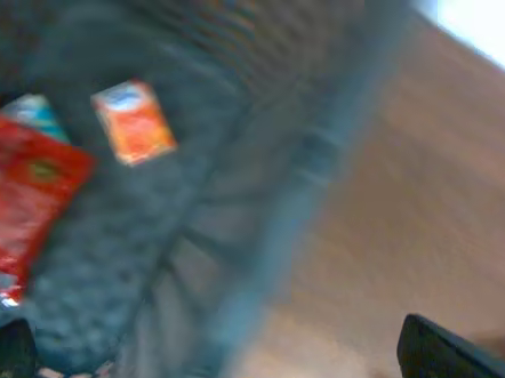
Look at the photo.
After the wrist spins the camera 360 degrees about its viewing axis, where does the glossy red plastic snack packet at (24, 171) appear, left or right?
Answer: Left
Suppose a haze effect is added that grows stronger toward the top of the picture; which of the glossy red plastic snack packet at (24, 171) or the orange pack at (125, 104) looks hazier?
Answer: The orange pack
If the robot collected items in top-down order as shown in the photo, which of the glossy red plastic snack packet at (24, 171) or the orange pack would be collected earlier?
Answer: The orange pack
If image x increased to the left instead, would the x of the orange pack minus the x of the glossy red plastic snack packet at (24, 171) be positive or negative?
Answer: Negative
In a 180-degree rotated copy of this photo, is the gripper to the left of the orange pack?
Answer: Yes
